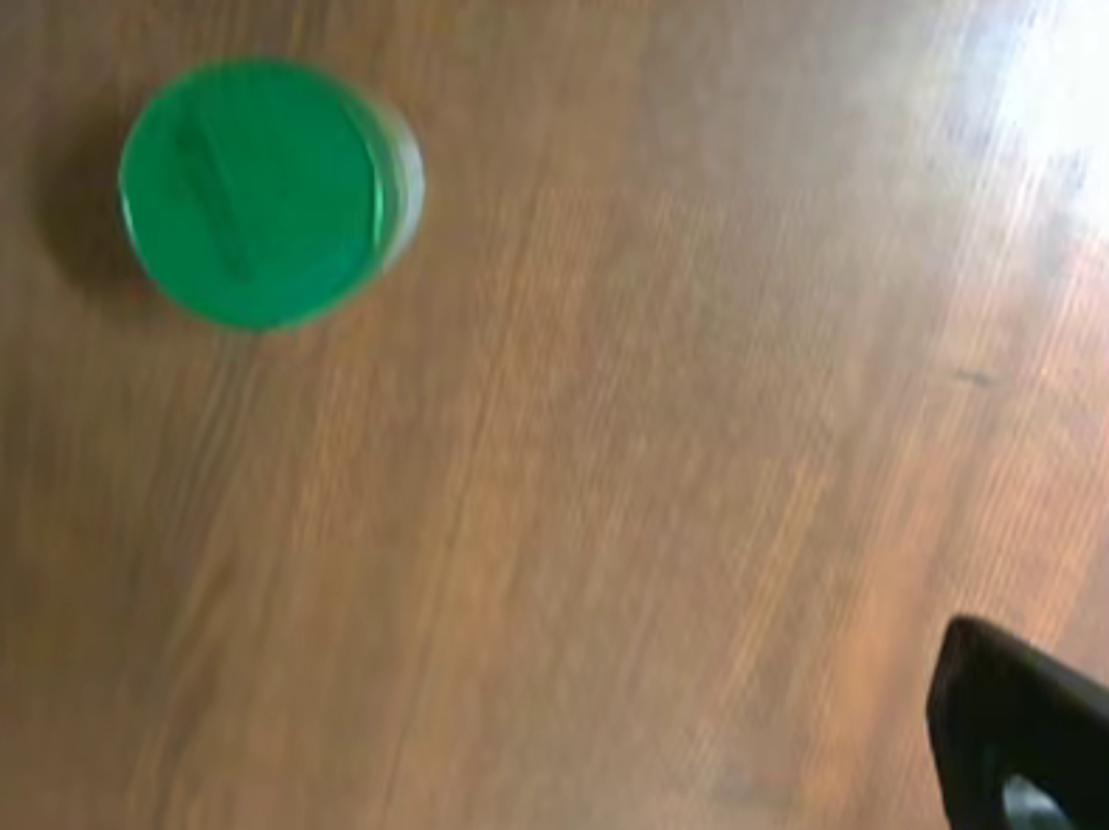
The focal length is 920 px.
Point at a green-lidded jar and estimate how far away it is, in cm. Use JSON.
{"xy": [268, 156], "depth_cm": 21.9}
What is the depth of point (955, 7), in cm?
27.5
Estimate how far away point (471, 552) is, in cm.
32.4
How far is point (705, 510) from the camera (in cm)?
31.4
